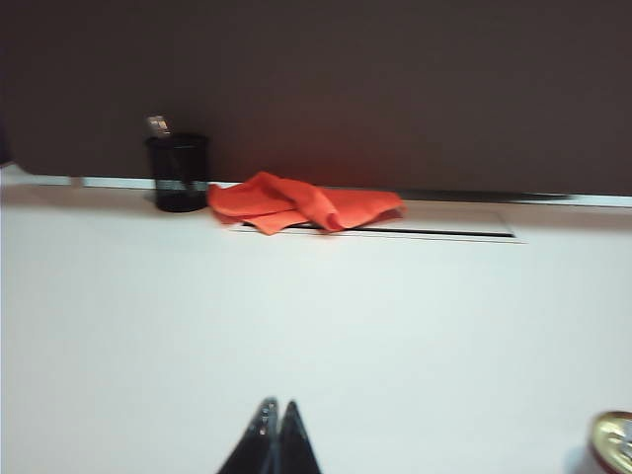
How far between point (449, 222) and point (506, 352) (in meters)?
0.299

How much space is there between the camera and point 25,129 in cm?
75.2

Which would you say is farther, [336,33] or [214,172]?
[214,172]

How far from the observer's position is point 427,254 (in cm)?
57.0

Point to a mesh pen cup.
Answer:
(179, 173)

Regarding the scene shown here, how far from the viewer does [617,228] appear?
65.0cm

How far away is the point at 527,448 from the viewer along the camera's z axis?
0.302 metres

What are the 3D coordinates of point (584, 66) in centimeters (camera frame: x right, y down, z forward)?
(36.7, -24.3, 63.7)

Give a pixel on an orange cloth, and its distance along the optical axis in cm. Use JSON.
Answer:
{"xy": [300, 205], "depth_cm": 67.4}

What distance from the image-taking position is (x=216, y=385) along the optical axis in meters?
0.353

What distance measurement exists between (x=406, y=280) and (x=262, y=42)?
0.411 metres

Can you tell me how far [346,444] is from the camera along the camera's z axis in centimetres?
30.3

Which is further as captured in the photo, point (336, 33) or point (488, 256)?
point (336, 33)

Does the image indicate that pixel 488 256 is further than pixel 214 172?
No

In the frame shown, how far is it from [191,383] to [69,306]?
0.607 feet

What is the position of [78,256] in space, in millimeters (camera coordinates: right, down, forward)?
(-303, 22, 556)

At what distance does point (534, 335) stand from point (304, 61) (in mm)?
485

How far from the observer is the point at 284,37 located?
65.3 centimetres

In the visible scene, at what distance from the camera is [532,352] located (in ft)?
1.293
